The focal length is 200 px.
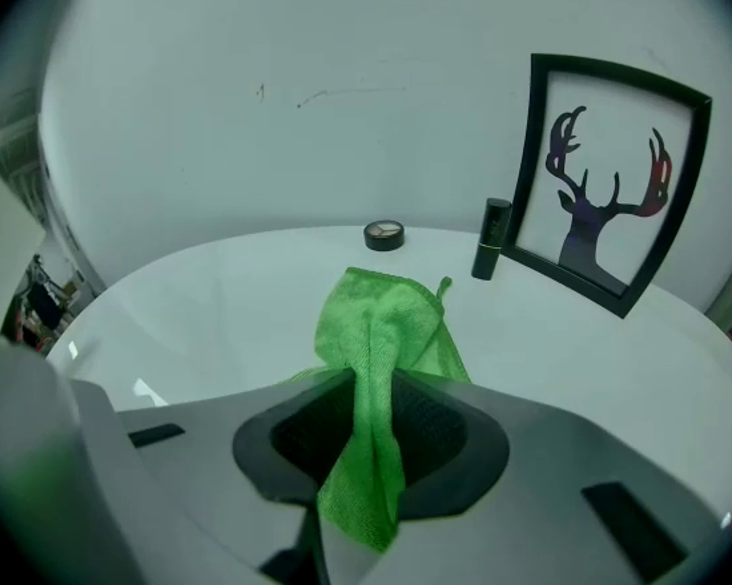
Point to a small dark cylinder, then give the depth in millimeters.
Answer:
(491,239), 152 millimeters

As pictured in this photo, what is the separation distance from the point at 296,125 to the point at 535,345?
14.33 inches

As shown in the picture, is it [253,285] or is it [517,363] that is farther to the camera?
[253,285]

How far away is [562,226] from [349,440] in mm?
246

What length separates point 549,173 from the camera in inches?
4.83

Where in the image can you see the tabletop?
(216, 310)

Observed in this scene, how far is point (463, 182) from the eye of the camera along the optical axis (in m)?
0.222

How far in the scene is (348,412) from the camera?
10.3 cm

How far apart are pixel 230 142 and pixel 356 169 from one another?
0.221m

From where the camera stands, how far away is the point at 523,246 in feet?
0.589

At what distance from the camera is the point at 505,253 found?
198 millimetres

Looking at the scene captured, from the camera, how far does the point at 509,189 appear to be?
0.208 meters

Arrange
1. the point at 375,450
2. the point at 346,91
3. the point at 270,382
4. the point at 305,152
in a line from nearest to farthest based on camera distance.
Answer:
the point at 375,450
the point at 270,382
the point at 346,91
the point at 305,152

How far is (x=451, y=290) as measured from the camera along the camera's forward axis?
6.95 inches

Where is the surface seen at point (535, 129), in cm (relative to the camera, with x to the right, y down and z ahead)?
(15.0, -14.2, 10.9)

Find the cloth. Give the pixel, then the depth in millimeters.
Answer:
(374, 364), 110 millimeters

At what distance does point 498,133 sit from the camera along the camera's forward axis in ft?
0.552

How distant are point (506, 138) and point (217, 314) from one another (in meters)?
0.391

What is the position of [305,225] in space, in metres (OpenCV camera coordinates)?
(-0.103, -0.112, 0.320)

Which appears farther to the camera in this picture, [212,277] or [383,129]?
[212,277]
